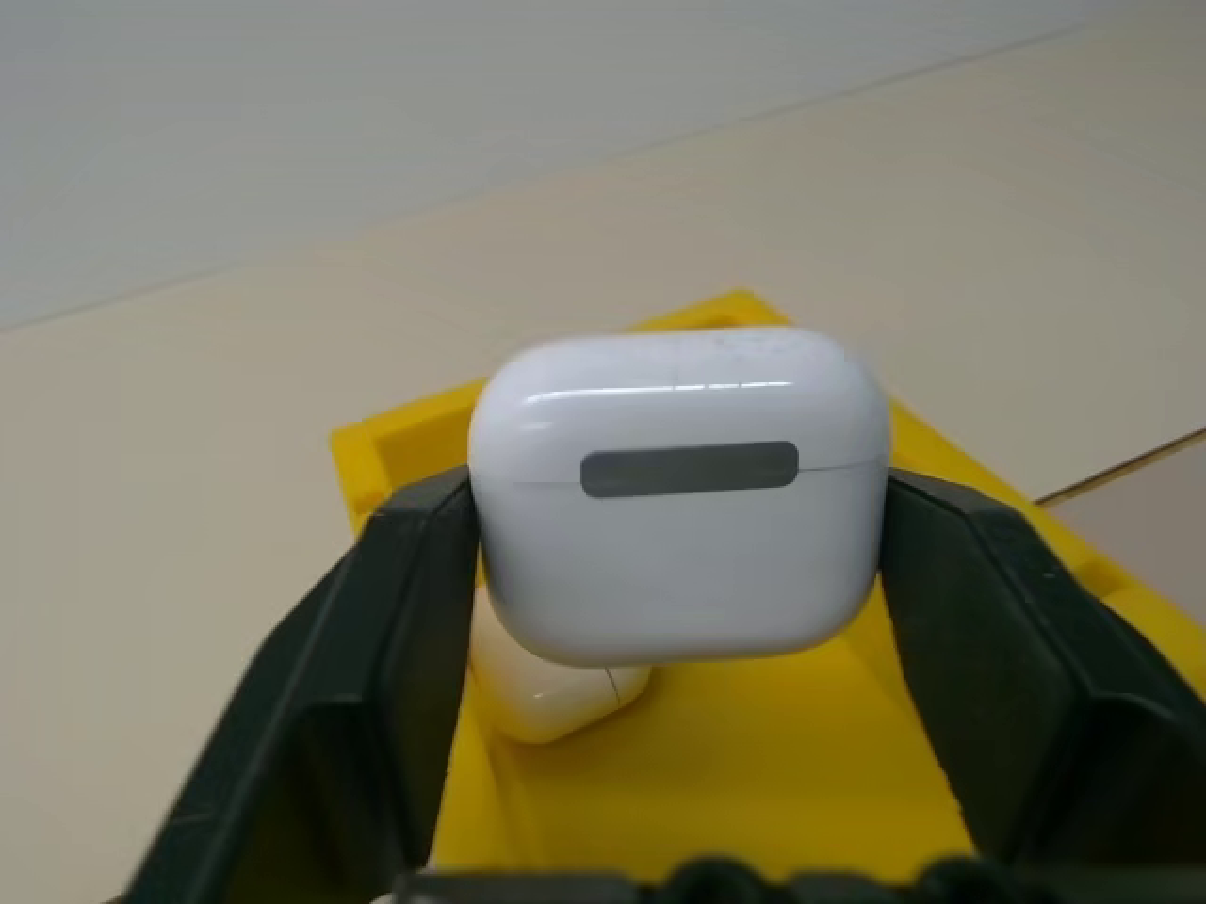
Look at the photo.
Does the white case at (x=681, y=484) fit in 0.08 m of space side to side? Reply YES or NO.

YES

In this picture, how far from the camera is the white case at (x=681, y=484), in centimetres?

8.8

